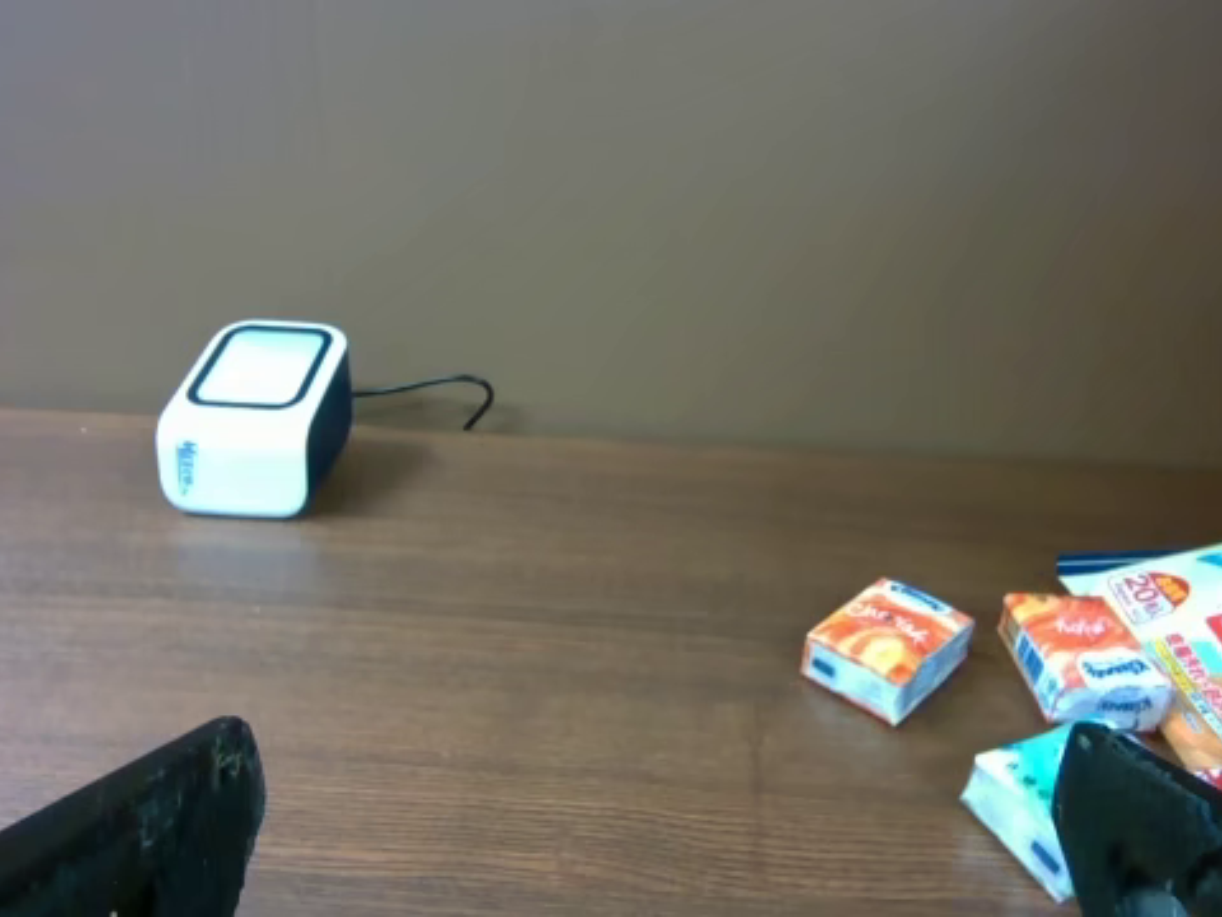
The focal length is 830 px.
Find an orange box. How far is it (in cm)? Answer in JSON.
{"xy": [884, 650], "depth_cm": 37.3}
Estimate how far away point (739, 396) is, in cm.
63.2
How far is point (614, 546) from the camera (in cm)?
49.5
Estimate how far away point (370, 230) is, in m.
0.582
